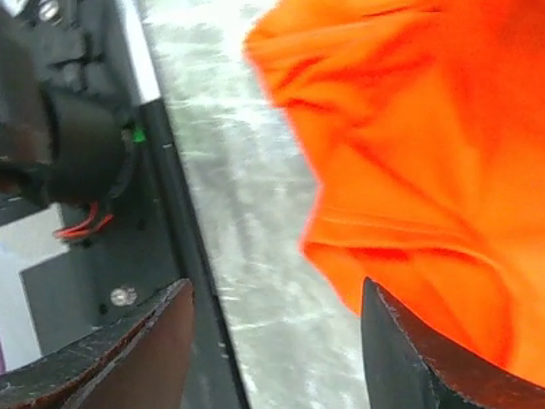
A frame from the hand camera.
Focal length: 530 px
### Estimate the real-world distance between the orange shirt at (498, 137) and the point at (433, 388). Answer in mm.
approx 182 mm

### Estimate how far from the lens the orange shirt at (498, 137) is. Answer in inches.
Close to 9.0 in.

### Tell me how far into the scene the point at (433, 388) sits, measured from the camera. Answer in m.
Maybe 0.074 m.

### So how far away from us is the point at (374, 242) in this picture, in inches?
I'd say 9.0 in.

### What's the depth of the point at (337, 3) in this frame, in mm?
Somewhere near 261 mm.

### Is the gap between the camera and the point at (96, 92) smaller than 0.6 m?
yes

